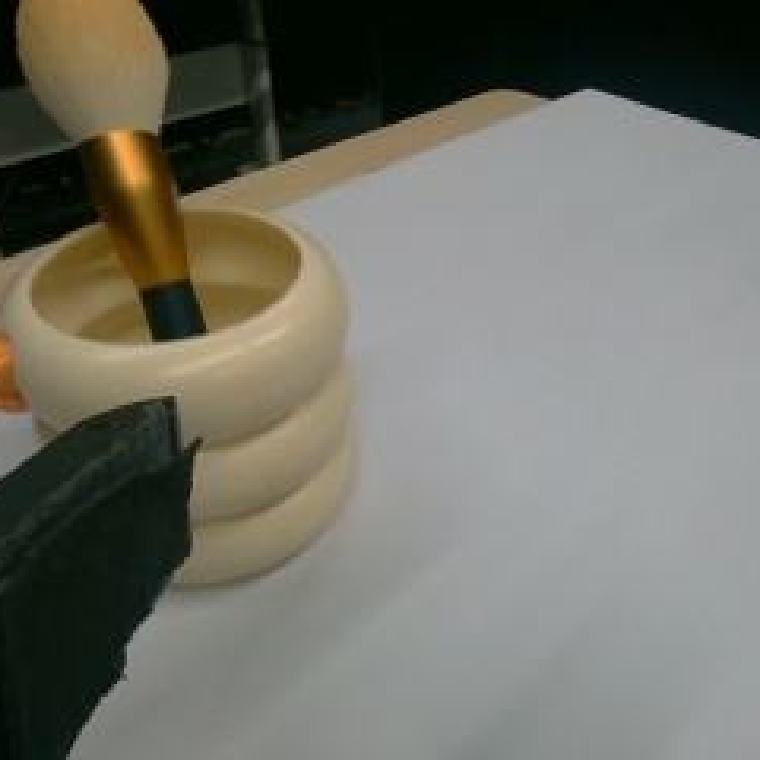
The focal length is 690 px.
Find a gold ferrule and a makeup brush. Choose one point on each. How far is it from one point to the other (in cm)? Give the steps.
Gold ferrule: pixel (131, 178), depth ≈ 20.0 cm
Makeup brush: pixel (87, 39), depth ≈ 19.2 cm
Offset across the image ≈ 3.8 cm
Depth offset = 20.0 − 19.2 = 0.8 cm
Straight-line distance = √(offset across the image² + depth offset²) = √(3.8² + 0.8²) = 3.9 cm
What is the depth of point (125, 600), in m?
0.073
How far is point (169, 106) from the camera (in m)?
1.681
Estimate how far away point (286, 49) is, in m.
2.218
